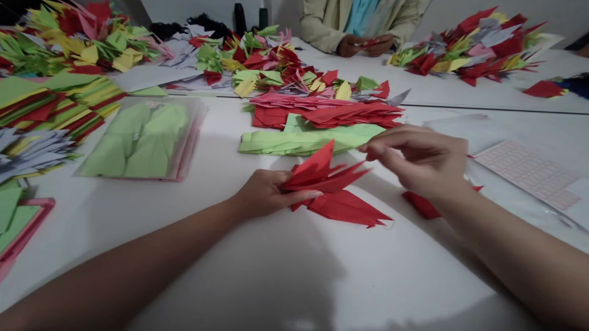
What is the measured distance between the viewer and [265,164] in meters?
0.33

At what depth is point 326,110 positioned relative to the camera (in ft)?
1.13

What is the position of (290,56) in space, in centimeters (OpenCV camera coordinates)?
(-1.2, -37.0, 48.5)

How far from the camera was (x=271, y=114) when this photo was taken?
0.38 metres

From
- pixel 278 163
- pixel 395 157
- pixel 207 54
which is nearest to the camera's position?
pixel 395 157

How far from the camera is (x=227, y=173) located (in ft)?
0.98

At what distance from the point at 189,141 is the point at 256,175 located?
0.18 meters

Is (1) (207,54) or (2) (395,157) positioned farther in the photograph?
(1) (207,54)

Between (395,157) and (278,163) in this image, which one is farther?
(278,163)

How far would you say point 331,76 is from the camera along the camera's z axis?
48.4 cm

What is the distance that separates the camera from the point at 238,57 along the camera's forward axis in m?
0.49

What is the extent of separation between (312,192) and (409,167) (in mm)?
113

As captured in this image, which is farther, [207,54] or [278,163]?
[207,54]

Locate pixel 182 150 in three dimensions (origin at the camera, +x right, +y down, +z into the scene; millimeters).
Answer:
(-190, -34, 294)

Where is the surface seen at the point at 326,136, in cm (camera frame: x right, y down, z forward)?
(5.6, -6.9, 33.9)

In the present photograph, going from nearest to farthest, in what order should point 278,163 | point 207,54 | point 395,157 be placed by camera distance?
point 395,157 < point 278,163 < point 207,54

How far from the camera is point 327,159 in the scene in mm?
244

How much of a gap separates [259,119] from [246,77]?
0.16 m

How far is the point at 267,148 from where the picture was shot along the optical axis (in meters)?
0.33

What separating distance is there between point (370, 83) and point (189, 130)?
43.1cm

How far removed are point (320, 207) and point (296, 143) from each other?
0.15m

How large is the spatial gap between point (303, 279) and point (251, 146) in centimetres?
27.4

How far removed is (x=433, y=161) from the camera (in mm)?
185
